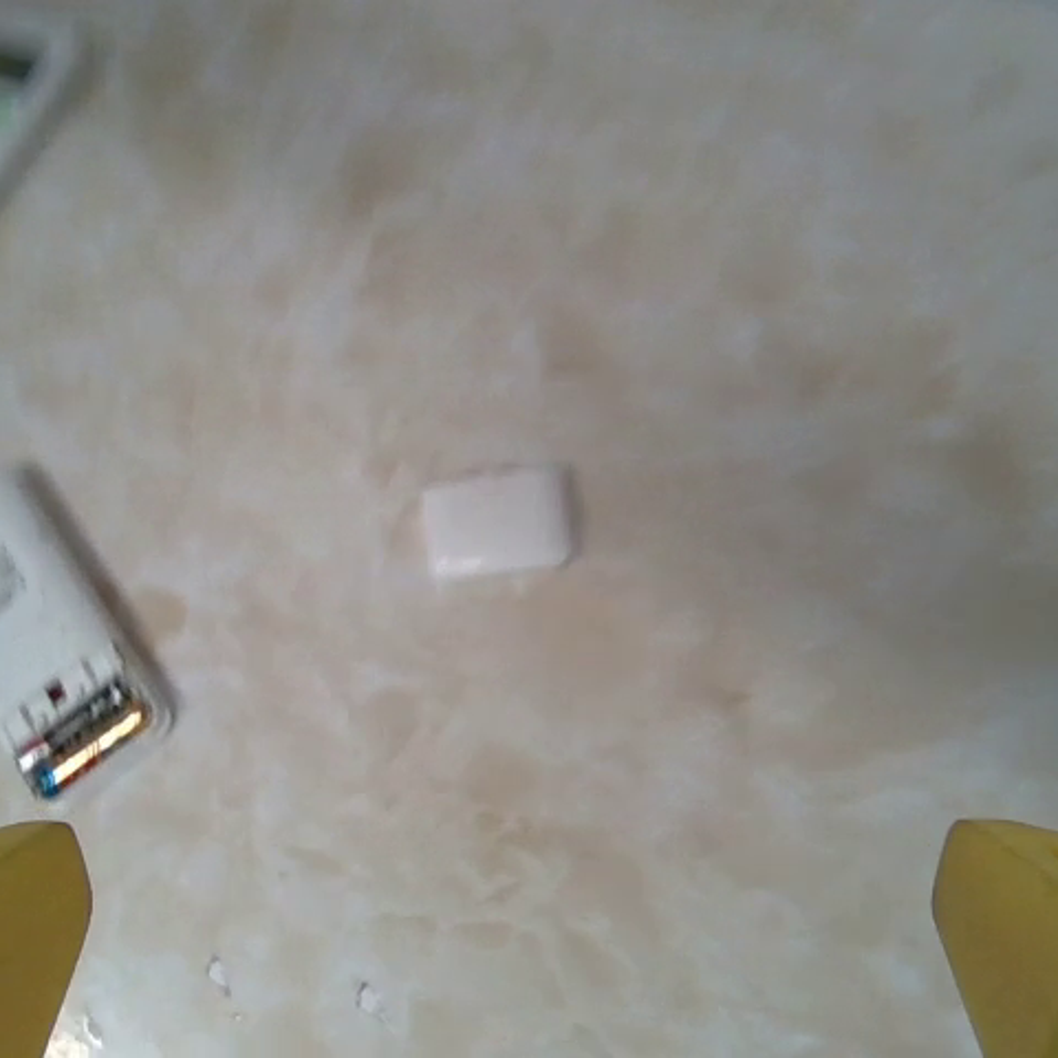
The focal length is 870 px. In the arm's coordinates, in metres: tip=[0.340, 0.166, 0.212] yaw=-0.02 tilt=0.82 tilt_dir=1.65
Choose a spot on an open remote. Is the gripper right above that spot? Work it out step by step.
Open remote: pixel (12, 605)
Going straight down, the gripper lands at: (574, 870)
Offset right in the picture ≈ -0.200 m
Offset up in the picture ≈ 0.091 m
Picture right, in the arm's axes = (cos(yaw), sin(yaw)) = (cos(-0.02), sin(-0.02)) = (1.000, -0.020)
Picture up, in the arm's axes = (-sin(yaw), cos(yaw)) = (0.020, 1.000)
Move = offset right × picture right + offset up × picture up = -0.200 × (1.000, -0.020) + 0.091 × (0.020, 1.000) = (-0.198, 0.095) m
New position = tip + move = (0.340, 0.166) + (-0.198, 0.095) = (0.142, 0.261) m
Length of the move = √((-0.198)² + 0.095²) = 0.220 m
Lined up (within 0.02 m)? 0.220 ≥ 0.02, so no
